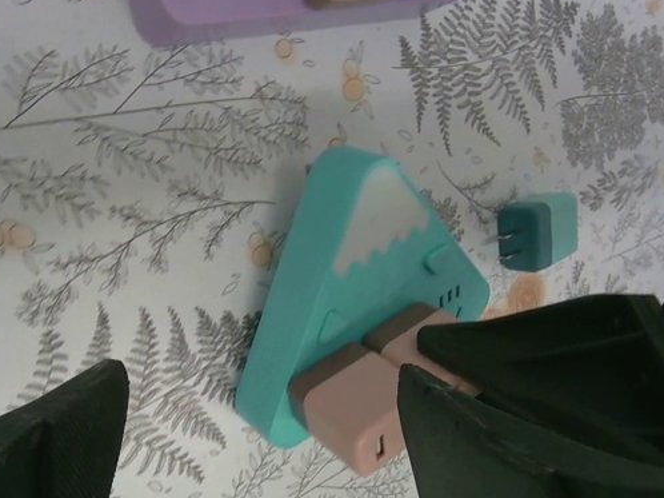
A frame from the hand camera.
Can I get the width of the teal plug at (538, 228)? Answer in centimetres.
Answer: Measured across, the teal plug at (538, 228) comes to 4.9 cm.
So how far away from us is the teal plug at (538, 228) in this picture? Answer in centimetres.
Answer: The camera depth at the teal plug at (538, 228) is 31.1 cm.
